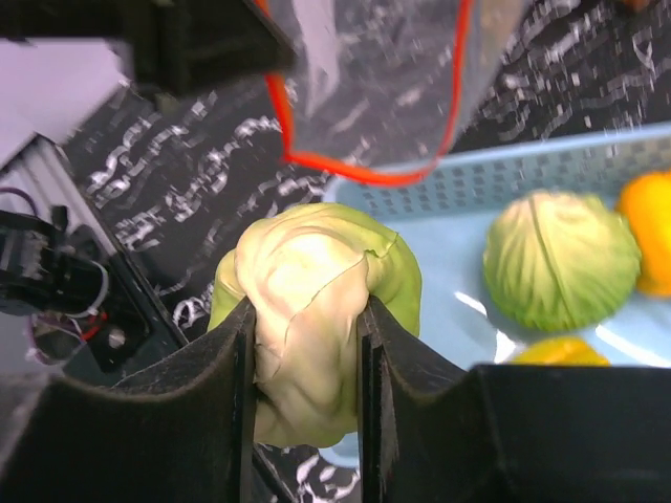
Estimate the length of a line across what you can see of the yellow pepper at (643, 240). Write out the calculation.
Real span ≈ 8.2 cm
Opposite edges: (643, 175), (643, 292)
Span in pixels = 292 - 175 = 117 px
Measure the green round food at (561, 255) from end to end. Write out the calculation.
Real span ≈ 9.1 cm
Opposite edges: (556, 330), (567, 193)
Span in pixels = √((567 - 556)² + (330 - 193)²) = 137 px
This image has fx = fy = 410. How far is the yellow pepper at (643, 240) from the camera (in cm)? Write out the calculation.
Distance = focal length · real span / span in pixels = 410 · 8.2 / 117 = 28.7 cm
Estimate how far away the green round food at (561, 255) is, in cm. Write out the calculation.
Distance = focal length · real span / span in pixels = 410 · 9.1 / 137 = 27.2 cm
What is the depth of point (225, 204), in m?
0.462
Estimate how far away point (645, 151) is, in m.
0.278
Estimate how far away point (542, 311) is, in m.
0.265
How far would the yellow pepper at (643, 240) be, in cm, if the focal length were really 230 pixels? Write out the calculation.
Distance = focal length · real span / span in pixels = 230 · 8.2 / 117 = 16.1 cm
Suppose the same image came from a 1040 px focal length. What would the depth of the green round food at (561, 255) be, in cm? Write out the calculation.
Distance = focal length · real span / span in pixels = 1040 · 9.1 / 137 = 69.1 cm
